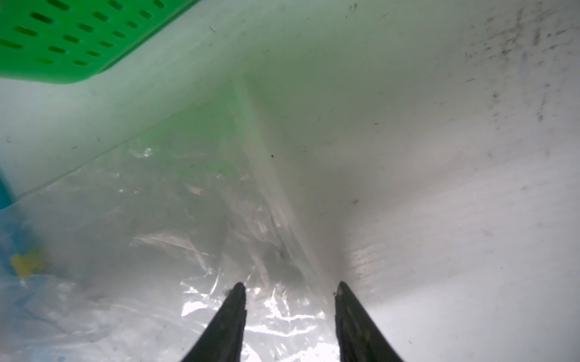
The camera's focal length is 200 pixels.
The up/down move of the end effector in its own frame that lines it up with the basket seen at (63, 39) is 9.7 centimeters up.
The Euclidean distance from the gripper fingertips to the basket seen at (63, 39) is 13.2 centimeters.
